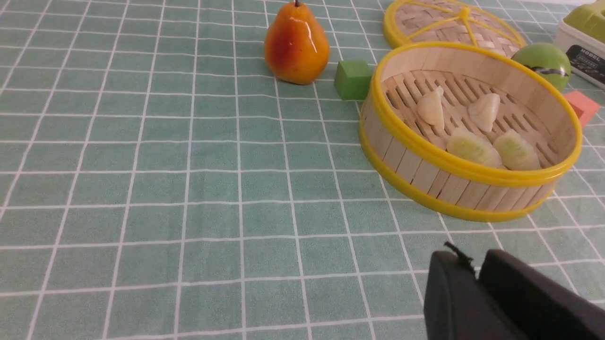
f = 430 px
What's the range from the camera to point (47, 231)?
about 34.4 cm
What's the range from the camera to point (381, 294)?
about 34.5 cm
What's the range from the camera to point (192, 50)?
about 54.7 cm
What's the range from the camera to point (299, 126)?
about 47.4 cm
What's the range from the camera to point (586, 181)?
about 48.0 cm
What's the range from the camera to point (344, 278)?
about 35.1 cm
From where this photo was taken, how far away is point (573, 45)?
about 61.7 cm
